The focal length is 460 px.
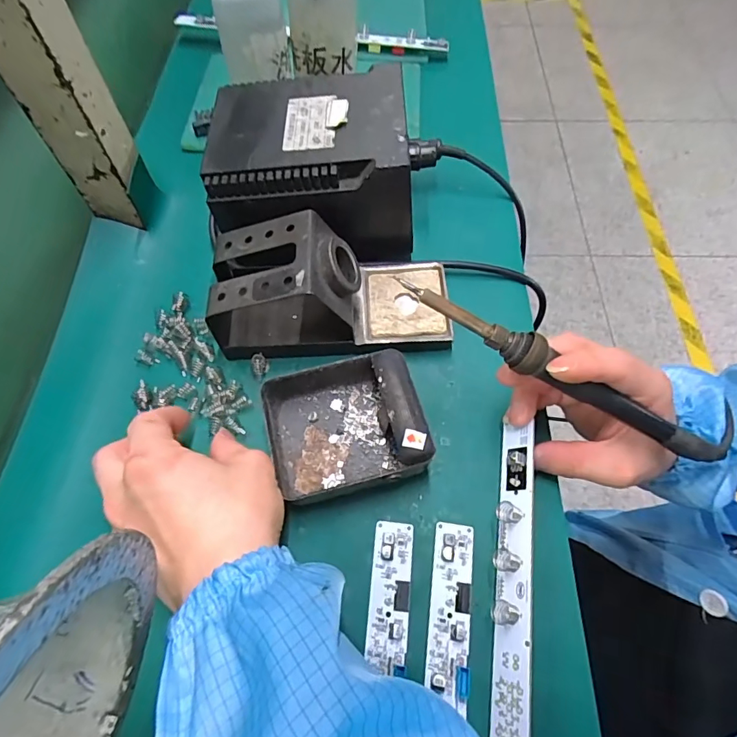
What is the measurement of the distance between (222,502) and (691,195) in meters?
1.681

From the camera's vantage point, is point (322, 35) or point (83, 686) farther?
point (322, 35)

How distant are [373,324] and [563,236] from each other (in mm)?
1238

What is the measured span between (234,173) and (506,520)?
27.3 centimetres

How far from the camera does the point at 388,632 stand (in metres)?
0.242

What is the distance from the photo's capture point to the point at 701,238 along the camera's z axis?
1324mm

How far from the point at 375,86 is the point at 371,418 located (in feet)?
0.772

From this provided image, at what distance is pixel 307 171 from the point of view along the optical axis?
30.1 cm

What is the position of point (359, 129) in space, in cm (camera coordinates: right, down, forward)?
(-0.6, -15.8, 30.8)

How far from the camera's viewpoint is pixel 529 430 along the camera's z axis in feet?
0.919

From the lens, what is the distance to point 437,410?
311 millimetres

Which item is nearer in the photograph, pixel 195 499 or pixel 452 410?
pixel 195 499

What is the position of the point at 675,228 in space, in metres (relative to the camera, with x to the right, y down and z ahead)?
(0.884, -0.404, 1.340)

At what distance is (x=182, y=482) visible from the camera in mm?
214

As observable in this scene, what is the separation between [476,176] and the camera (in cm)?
39.5

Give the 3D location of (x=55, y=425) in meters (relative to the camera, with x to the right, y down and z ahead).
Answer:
(-0.213, 0.039, 0.317)

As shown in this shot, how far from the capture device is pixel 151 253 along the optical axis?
1.223 ft

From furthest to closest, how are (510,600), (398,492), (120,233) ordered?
1. (120,233)
2. (398,492)
3. (510,600)

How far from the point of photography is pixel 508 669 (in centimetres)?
23.1

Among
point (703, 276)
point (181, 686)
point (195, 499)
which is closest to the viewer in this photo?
point (181, 686)

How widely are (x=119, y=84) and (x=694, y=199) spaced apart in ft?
5.035

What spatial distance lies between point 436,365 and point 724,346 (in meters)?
1.166

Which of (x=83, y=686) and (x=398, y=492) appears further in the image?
(x=398, y=492)
